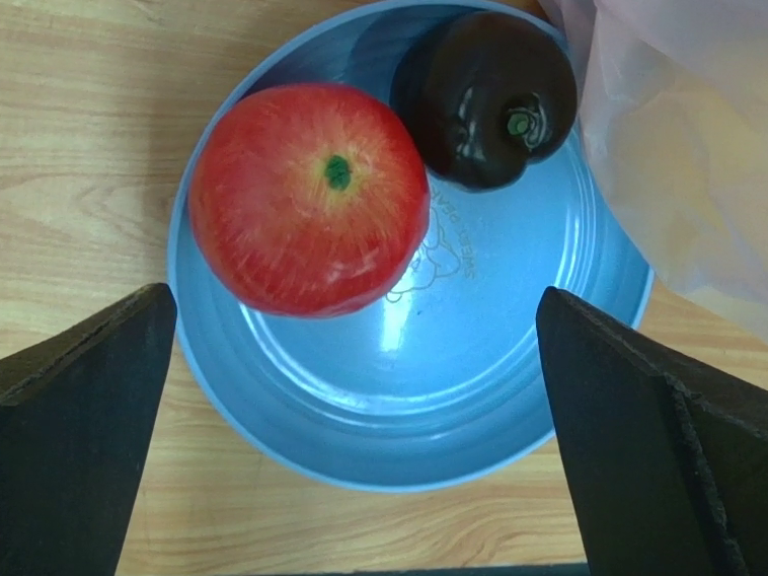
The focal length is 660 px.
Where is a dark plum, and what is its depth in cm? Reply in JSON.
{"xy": [489, 99], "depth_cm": 21.2}
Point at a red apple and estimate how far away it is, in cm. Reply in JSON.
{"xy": [311, 196], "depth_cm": 18.7}
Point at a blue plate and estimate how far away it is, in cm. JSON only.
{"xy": [415, 420], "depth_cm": 29.4}
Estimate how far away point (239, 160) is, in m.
0.190
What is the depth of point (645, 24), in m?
0.184
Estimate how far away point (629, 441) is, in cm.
9.9
